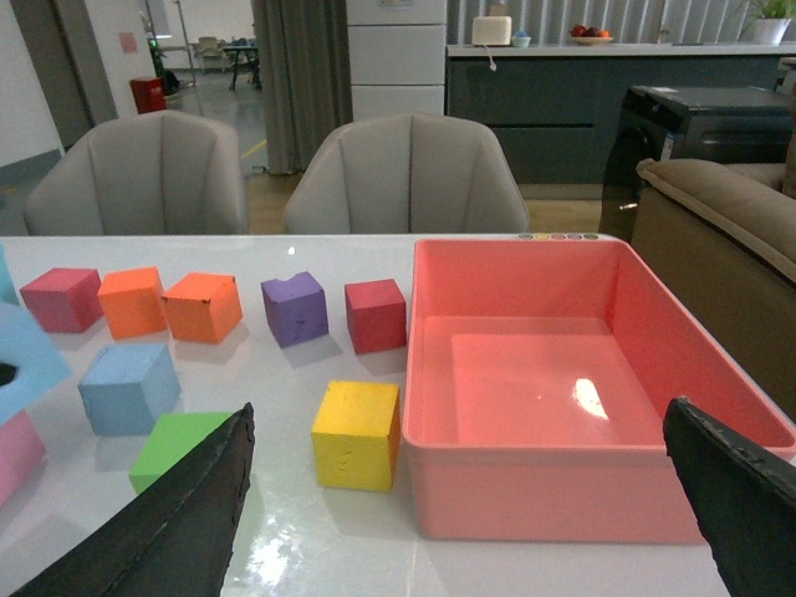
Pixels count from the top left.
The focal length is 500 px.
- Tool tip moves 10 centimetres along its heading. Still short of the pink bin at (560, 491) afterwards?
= Yes
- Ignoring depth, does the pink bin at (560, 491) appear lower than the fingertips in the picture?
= Yes
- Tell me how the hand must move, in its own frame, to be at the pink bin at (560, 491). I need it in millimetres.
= 98 right, 200 down, 144 forward
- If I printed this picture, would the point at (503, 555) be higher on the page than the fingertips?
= No
